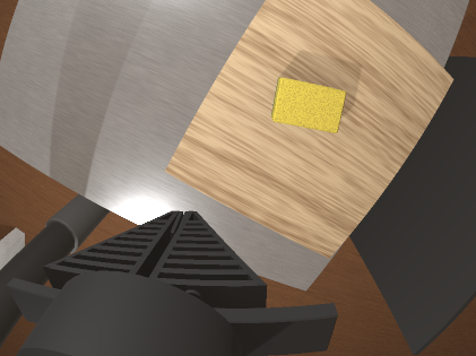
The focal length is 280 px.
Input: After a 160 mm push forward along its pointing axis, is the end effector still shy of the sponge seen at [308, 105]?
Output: yes
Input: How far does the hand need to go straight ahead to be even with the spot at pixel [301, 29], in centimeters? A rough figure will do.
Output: Measured along the approach axis, the fingertips are short of the spot at pixel [301, 29] by 31 cm.
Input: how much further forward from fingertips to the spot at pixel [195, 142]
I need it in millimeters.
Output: The gripper's remaining advance to be level with the spot at pixel [195, 142] is 314 mm.
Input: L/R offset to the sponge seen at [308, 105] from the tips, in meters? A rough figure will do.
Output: I need to move sideways to line up with the sponge seen at [308, 105], and the move is 0.12 m right.
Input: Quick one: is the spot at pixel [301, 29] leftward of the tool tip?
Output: no
